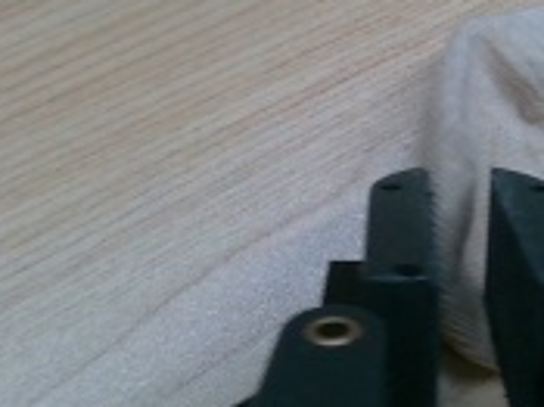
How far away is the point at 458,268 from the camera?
0.314 feet

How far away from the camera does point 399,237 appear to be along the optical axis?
0.262 feet

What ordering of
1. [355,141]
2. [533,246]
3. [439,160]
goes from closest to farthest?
[533,246] < [439,160] < [355,141]

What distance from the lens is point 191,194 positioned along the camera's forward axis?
0.12 metres

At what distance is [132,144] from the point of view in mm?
131

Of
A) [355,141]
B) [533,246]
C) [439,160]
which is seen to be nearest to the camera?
[533,246]

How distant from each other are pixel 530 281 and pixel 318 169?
0.06 meters

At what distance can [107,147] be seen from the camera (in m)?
0.13

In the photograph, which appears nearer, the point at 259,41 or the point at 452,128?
the point at 452,128

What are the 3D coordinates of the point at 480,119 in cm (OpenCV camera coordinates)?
(3.6, -1.4, 11.2)

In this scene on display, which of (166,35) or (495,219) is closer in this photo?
(495,219)

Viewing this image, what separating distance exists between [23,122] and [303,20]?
0.06m

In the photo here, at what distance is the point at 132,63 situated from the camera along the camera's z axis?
0.462ft

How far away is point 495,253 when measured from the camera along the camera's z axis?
8.6cm

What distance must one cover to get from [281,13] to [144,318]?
0.232ft

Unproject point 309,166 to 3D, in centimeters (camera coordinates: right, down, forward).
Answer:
(0.7, -0.7, 12.6)

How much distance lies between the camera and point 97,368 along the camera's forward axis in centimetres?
11.0

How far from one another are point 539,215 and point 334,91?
0.206ft

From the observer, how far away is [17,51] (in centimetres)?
14.4

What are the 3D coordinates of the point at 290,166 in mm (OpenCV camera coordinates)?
(4, -7, 126)

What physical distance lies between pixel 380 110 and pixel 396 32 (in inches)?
0.84

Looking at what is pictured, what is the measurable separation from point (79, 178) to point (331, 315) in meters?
0.07

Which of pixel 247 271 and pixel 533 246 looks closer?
pixel 533 246
